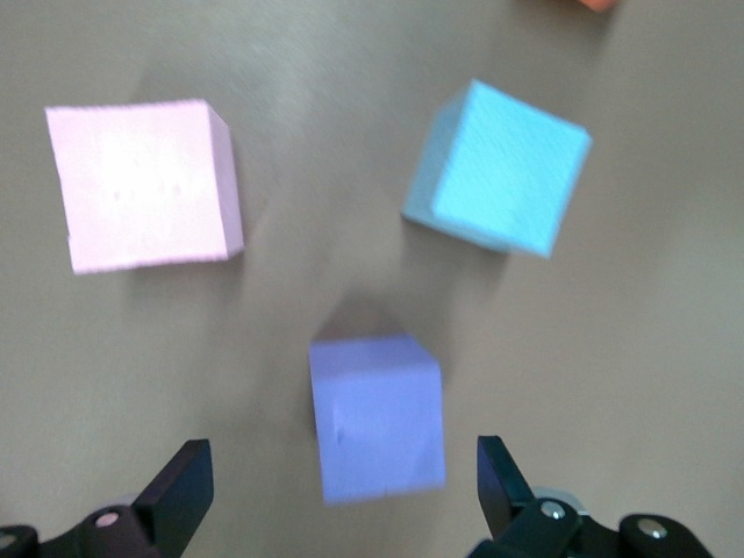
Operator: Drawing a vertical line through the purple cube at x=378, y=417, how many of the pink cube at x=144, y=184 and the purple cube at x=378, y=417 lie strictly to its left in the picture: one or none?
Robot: one
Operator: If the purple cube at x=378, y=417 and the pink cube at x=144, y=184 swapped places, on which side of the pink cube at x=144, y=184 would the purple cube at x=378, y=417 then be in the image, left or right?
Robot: left
